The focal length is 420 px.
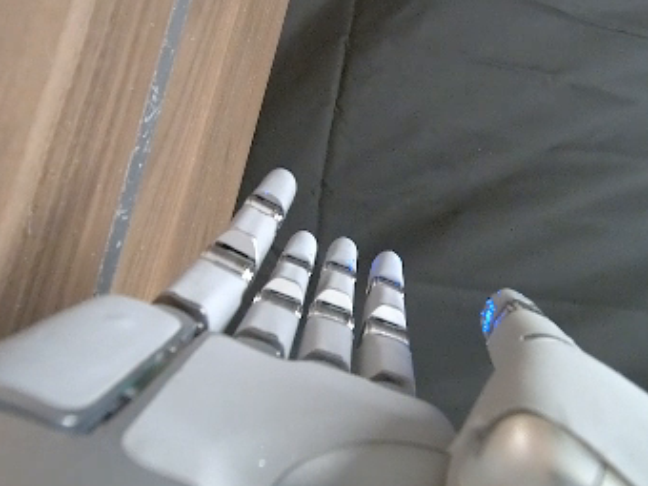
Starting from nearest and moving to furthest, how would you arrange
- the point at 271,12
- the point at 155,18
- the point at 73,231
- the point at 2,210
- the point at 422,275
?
1. the point at 2,210
2. the point at 73,231
3. the point at 155,18
4. the point at 271,12
5. the point at 422,275

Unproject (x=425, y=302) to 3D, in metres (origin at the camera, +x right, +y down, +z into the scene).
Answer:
(0.136, 0.072, 0.545)

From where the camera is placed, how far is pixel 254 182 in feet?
1.78

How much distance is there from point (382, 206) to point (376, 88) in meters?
0.14

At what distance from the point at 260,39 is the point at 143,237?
0.26 metres

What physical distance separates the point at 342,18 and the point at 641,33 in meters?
0.42

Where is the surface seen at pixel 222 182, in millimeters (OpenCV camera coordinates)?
(-99, -55, 438)

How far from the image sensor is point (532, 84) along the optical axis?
557mm

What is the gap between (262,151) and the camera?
54.3 cm

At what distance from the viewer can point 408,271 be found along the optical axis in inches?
21.46

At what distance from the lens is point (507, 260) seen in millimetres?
549

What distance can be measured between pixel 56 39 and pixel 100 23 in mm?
28

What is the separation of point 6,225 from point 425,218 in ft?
1.50

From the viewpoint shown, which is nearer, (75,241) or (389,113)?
(75,241)

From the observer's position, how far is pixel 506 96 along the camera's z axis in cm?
55.5

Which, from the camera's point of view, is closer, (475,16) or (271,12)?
(271,12)

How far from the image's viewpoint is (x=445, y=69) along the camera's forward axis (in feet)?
1.81

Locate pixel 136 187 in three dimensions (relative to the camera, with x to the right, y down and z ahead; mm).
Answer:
(-109, -29, 263)

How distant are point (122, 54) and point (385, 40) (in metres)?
0.41

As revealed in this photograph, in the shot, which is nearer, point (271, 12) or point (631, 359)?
point (271, 12)

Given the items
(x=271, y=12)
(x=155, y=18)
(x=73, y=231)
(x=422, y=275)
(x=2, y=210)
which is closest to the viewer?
(x=2, y=210)

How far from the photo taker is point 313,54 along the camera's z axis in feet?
1.80

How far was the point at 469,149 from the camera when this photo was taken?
55.2 centimetres
